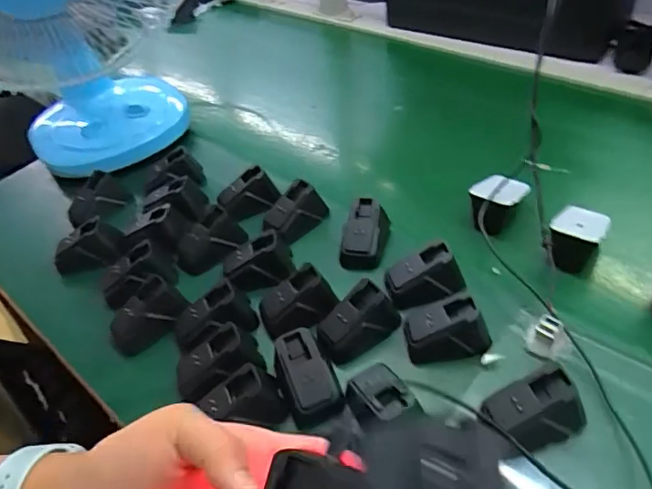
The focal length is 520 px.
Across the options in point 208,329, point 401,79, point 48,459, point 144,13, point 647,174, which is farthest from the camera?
point 144,13

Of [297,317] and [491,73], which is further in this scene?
[491,73]

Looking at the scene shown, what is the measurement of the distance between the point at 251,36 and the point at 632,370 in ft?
3.186

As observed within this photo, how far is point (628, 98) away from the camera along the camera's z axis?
2.150ft

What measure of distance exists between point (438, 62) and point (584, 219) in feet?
1.605

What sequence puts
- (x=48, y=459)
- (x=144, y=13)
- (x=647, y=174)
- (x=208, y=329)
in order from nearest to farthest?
1. (x=48, y=459)
2. (x=208, y=329)
3. (x=647, y=174)
4. (x=144, y=13)

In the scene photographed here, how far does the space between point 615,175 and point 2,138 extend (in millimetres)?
1393

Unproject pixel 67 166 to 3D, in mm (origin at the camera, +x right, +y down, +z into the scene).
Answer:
(-326, -99, 682)

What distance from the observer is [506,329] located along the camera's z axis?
425 mm

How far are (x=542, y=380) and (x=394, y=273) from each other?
0.159 metres

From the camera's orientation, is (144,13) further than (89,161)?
Yes

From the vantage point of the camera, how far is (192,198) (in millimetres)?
604

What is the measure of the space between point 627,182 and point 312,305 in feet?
1.320

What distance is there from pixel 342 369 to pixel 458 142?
61.3cm

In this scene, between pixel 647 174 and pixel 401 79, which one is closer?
pixel 647 174

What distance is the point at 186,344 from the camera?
0.465 m

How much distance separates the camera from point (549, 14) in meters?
0.495

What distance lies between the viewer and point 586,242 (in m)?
0.446

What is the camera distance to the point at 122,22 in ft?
3.626

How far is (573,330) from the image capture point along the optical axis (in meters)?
0.405

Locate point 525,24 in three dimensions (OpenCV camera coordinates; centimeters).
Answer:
(30.7, -33.9, 77.1)

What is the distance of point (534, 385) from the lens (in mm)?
350

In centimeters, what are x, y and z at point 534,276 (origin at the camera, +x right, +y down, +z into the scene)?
(19.1, 3.0, 46.2)
